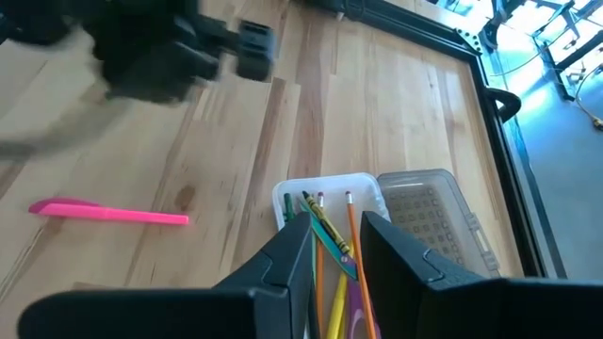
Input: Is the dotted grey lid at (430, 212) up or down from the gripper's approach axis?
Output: down
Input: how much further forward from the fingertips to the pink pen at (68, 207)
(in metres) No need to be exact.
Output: about 0.16 metres
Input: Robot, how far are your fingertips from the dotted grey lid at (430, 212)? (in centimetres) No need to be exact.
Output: about 36 centimetres
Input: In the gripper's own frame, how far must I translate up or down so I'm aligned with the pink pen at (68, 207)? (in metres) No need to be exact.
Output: 0.08 metres down
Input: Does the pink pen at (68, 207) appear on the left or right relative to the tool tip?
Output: left
